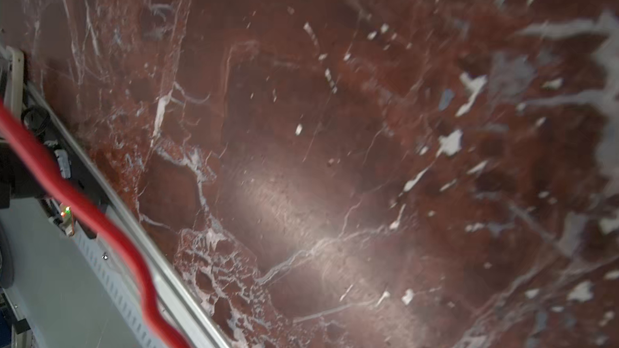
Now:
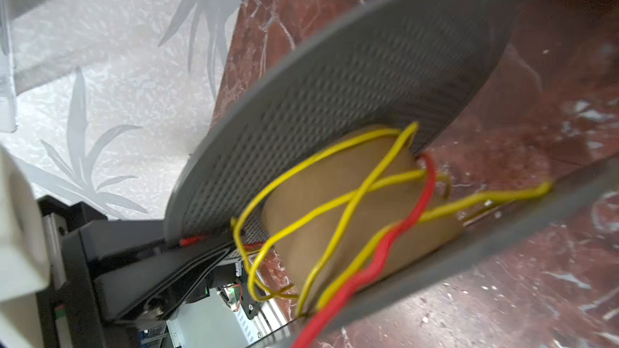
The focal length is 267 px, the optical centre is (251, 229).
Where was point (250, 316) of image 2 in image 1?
[92, 236]
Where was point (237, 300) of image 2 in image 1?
[73, 221]
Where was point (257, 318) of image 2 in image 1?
[101, 235]
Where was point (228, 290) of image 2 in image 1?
[63, 211]
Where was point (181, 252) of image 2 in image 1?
moved
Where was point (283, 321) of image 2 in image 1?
[131, 223]
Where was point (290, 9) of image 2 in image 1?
out of view
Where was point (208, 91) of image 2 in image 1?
out of view
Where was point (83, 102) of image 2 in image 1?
out of view
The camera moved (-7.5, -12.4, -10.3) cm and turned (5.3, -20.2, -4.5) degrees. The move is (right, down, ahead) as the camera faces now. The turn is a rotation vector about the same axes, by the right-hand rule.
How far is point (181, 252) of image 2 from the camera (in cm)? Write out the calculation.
Same point in image 1: it moved, so can't triangulate
Depth by eye: about 13.6 cm
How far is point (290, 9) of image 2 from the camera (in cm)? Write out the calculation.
Same point in image 1: out of view, so can't triangulate
Depth by eye: about 37.6 cm
